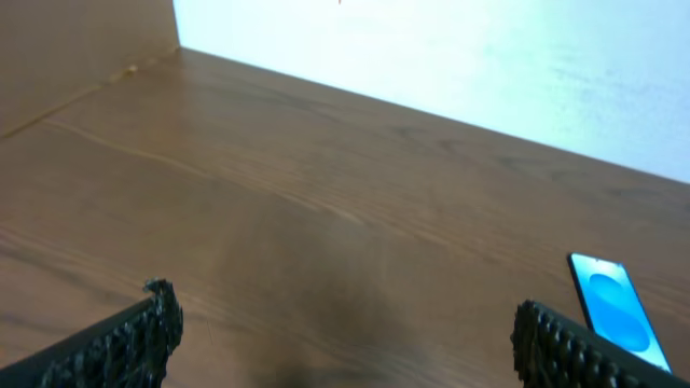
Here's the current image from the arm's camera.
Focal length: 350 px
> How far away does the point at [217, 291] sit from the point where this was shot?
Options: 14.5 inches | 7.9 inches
14.5 inches
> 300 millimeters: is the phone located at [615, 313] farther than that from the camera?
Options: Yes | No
Yes
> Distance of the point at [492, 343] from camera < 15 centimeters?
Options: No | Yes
No
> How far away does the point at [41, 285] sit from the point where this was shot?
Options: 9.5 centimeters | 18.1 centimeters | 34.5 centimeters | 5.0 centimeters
34.5 centimeters
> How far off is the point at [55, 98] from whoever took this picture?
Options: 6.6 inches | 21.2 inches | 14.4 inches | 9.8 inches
21.2 inches
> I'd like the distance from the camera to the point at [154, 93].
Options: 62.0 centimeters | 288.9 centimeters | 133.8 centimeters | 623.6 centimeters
62.0 centimeters
